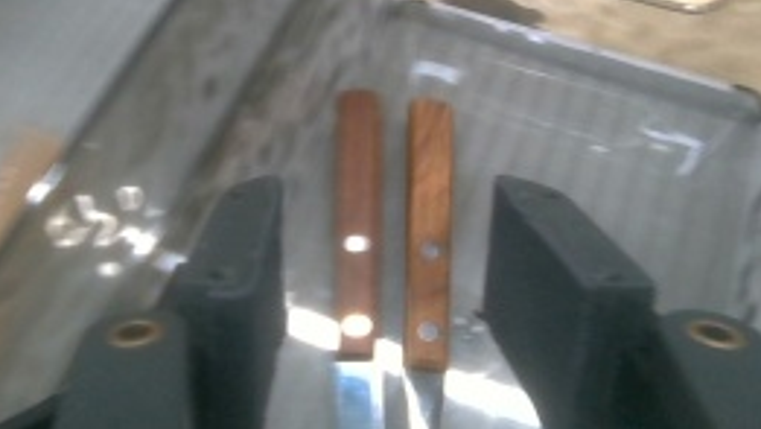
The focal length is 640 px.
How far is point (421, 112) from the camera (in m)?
0.232
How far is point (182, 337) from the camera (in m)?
0.068
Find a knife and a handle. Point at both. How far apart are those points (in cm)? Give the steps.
Knife: pixel (357, 167), depth ≈ 22.0 cm
Handle: pixel (430, 126), depth ≈ 23.0 cm
Difference in the image plane ≈ 3.1 cm
Depth difference = 23.0 - 22.0 = 1.0 cm
Straight-line distance = √(difference in the image plane² + depth difference²) = √(3.1² + 1.0²) = 3.3 cm
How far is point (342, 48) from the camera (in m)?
0.227
